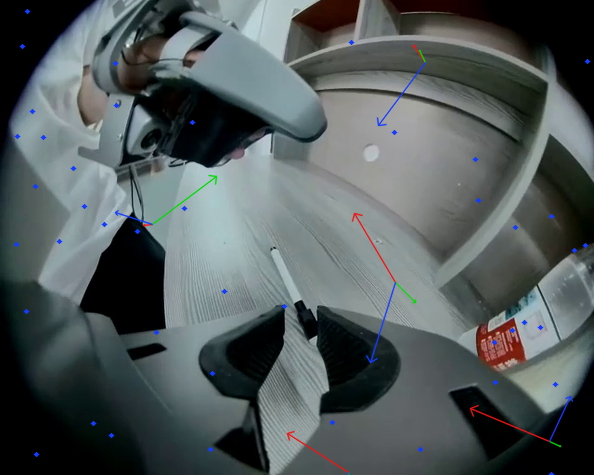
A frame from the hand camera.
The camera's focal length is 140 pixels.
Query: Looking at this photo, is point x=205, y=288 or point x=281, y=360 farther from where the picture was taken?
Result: point x=205, y=288
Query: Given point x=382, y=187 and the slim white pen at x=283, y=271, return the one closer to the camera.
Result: slim white pen at x=283, y=271
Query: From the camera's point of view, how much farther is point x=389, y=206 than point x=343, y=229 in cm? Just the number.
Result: 9.3
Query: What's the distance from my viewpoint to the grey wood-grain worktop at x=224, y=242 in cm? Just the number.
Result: 17.2
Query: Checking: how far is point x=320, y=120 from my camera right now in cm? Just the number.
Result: 6.6
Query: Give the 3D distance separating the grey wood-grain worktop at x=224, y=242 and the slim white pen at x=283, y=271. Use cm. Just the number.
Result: 9.0
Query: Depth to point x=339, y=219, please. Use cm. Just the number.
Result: 25.1
